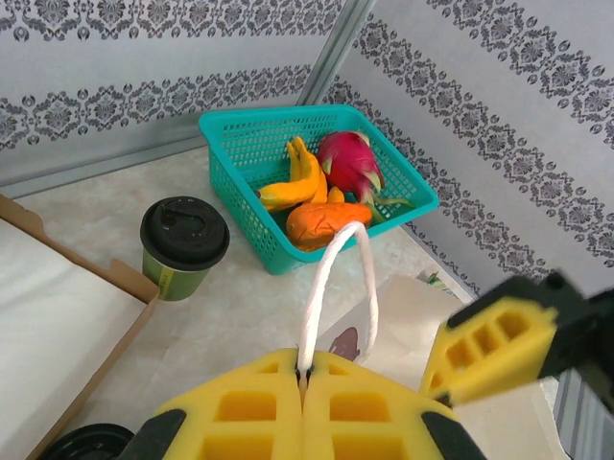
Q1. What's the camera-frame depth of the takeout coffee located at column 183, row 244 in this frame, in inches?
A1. 14.2 inches

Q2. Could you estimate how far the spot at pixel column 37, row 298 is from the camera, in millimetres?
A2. 375 millimetres

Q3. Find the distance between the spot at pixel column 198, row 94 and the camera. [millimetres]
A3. 602 millimetres

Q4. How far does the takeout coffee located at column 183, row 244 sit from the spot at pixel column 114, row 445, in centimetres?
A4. 18.0 centimetres

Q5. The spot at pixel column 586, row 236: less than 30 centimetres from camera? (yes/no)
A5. no

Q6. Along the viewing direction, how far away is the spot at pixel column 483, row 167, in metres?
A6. 0.680 metres

